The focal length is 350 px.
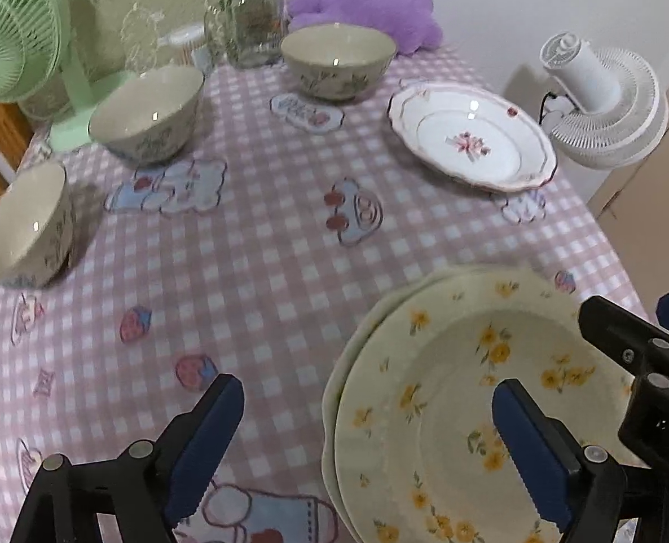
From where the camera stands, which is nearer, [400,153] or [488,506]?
[488,506]

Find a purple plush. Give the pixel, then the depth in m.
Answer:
(368, 9), 0.376 m

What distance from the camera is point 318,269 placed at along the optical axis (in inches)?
10.15

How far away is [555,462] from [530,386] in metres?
0.16

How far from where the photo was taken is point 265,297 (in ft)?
0.81

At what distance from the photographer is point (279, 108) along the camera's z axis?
0.36 metres

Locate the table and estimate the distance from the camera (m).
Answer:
(272, 274), 0.255 m

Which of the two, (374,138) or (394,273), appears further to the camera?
(374,138)

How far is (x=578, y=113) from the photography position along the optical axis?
0.50m

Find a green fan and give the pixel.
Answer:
(4,37)

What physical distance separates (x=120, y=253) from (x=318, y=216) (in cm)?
18.0

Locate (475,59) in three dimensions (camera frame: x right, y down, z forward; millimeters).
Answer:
(274, -437, 568)

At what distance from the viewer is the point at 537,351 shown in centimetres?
19.6

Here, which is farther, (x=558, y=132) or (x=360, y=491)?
(x=558, y=132)

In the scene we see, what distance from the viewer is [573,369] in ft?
0.60

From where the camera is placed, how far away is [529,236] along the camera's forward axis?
0.902 feet

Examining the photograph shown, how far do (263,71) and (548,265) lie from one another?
0.41 metres

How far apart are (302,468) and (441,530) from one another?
0.300ft

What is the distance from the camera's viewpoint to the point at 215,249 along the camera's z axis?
26.6 cm

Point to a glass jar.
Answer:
(252,20)

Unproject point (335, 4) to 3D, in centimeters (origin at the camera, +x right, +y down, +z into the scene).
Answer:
(-0.8, -37.6, 38.1)
